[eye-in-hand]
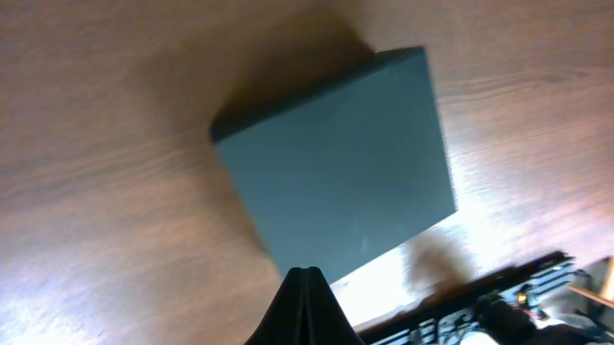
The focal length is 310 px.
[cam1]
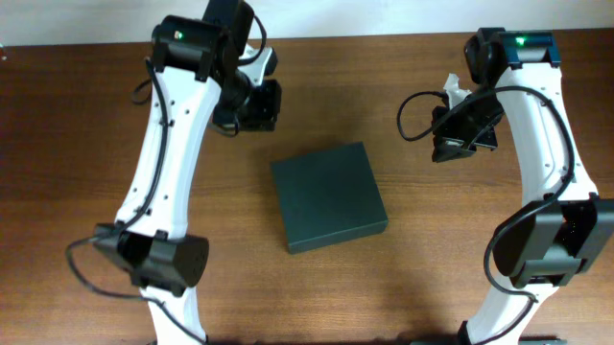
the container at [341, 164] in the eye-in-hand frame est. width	19.6 centimeters
